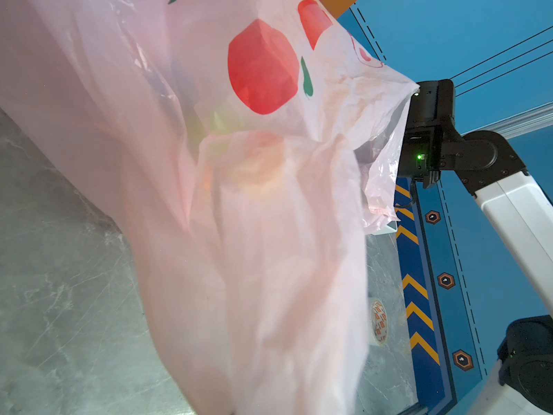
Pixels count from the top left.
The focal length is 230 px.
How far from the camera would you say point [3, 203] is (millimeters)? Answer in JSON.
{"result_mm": 176}
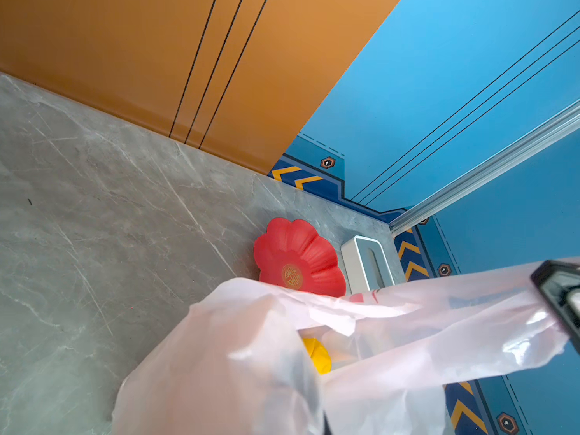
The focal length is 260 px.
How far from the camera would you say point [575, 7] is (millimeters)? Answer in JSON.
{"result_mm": 488}
